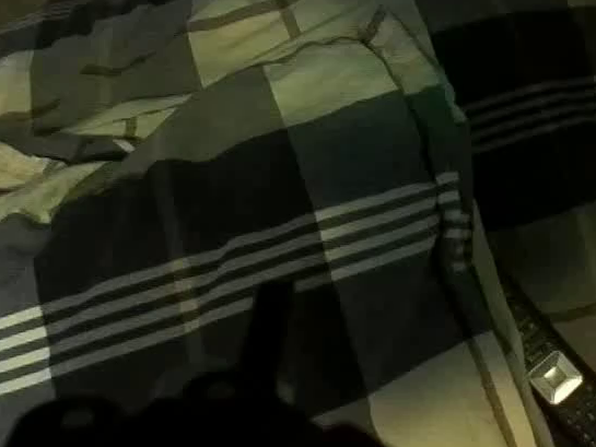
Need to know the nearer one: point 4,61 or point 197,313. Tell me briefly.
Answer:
The closer one is point 197,313.
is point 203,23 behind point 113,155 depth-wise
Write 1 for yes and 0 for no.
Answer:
1
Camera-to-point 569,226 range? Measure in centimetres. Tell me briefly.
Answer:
Estimated at 59.1 cm.
